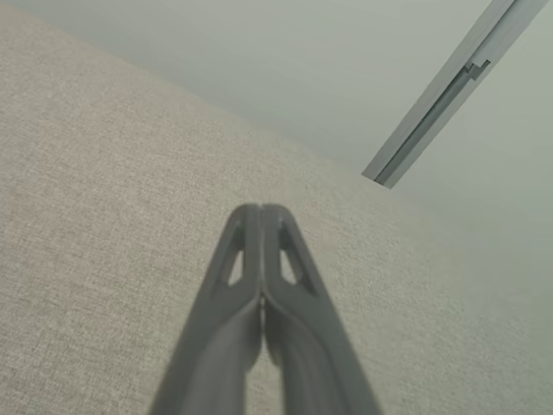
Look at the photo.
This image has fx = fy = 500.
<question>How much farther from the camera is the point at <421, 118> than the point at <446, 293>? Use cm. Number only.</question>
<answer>40.5</answer>
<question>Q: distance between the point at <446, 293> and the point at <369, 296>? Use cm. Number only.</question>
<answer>8.6</answer>
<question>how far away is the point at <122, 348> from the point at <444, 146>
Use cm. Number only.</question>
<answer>71.5</answer>
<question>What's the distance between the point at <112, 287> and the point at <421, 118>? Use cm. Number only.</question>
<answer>65.1</answer>
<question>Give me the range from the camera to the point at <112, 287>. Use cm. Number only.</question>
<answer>22.5</answer>
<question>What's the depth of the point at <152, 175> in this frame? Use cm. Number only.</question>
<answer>30.3</answer>
